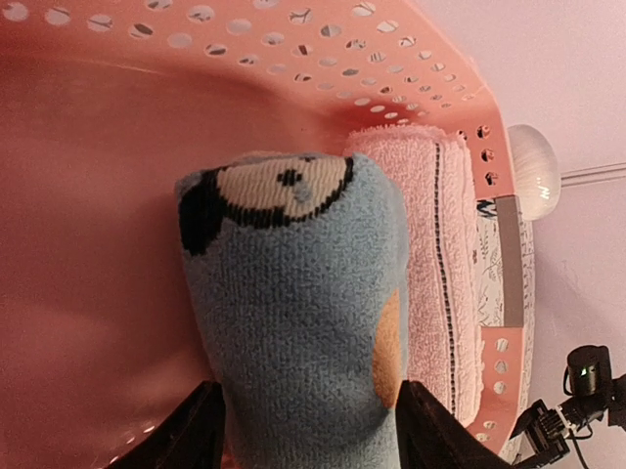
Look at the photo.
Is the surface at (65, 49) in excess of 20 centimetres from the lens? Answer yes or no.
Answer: no
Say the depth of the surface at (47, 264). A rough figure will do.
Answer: 8 centimetres
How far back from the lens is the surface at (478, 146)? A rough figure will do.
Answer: 18 centimetres
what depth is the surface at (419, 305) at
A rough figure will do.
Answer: 14 centimetres
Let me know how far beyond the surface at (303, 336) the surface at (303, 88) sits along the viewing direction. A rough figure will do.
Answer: 7 centimetres
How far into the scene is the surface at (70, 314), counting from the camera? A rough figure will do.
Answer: 8 centimetres
